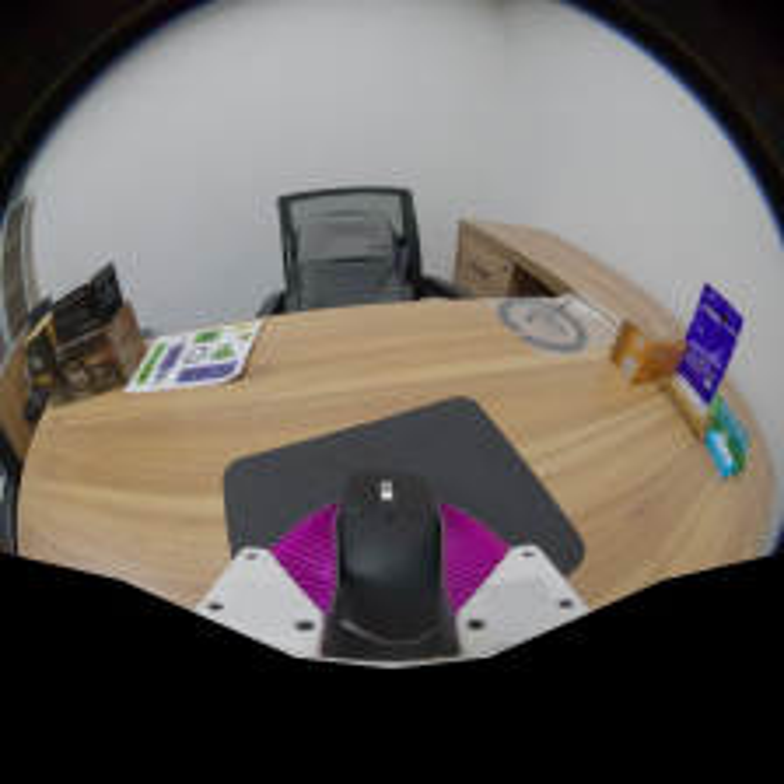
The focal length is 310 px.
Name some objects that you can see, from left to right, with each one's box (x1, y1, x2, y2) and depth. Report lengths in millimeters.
printed paper sheet: [126, 322, 262, 392]; 361 mm
black mouse pad: [224, 399, 584, 574]; 258 mm
black office chair: [256, 186, 472, 318]; 840 mm
wooden drawer cabinet: [455, 224, 556, 298]; 1020 mm

